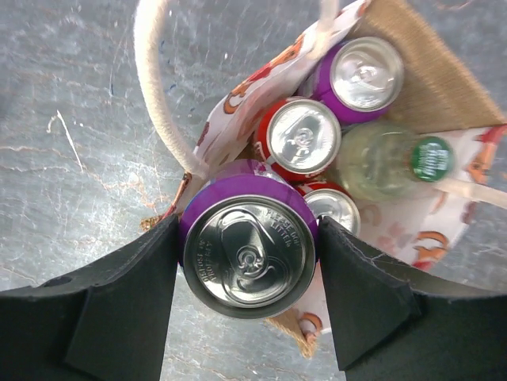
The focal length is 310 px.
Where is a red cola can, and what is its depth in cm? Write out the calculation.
Pixel: (326, 198)
Edges: (295, 187), (360, 215)
Apparent span = √((360 − 295)² + (215 − 187)²) = 71 px
Physical span ≈ 5.2 cm
Depth = focal length × physical span / apparent span = 310 × 5.2 / 71 = 22.7 cm
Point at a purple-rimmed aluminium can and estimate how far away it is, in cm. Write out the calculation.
Pixel: (356, 79)
Edges: (325, 56), (390, 103)
Apparent span = √((390 − 325)² + (103 − 56)²) = 80 px
Physical span ≈ 6.0 cm
Depth = focal length × physical span / apparent span = 310 × 6.0 / 80 = 23.2 cm
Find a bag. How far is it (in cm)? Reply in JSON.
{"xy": [442, 101], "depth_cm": 22.1}
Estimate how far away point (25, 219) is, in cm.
32.7
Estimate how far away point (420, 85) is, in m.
0.229
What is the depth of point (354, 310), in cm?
9.5
